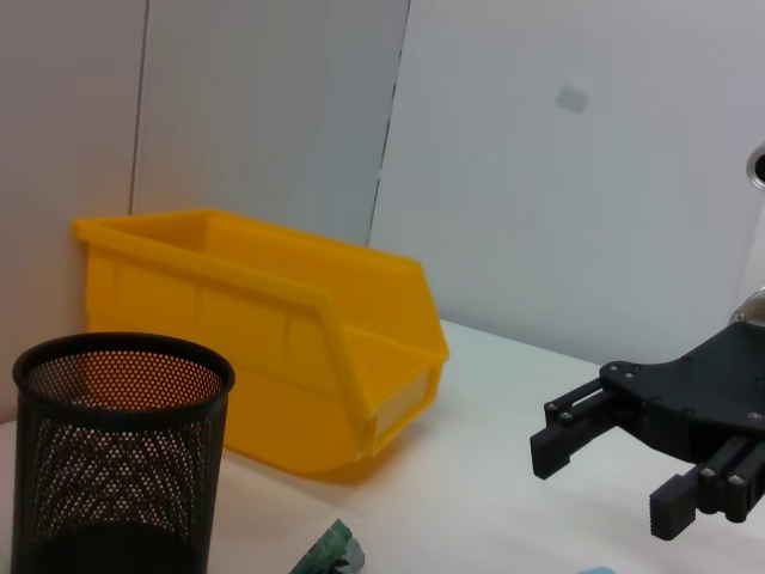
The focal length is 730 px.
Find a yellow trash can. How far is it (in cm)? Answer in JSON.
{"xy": [276, 347], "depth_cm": 41.3}
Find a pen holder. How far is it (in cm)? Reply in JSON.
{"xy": [114, 455], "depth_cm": 26.1}
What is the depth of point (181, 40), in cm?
50.6
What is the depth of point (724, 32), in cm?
69.9
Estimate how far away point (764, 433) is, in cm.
29.2
